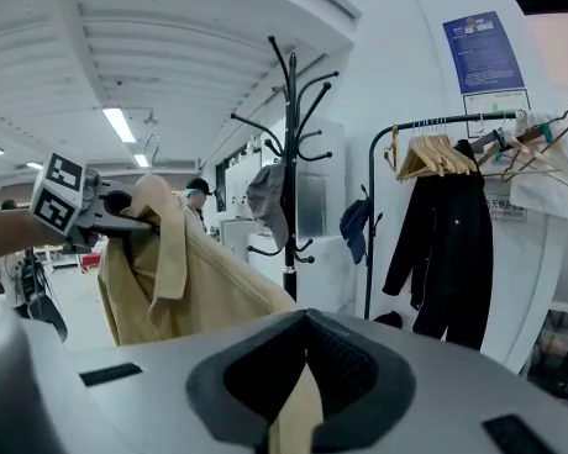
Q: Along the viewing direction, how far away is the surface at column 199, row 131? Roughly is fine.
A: 320 cm
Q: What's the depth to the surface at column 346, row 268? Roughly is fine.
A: 108 cm
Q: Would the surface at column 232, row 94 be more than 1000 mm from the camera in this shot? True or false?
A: true
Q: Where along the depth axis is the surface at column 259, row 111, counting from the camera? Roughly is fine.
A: 212 cm
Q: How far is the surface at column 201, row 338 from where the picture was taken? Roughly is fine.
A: 8 cm
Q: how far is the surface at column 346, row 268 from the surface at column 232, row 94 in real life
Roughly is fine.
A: 242 cm
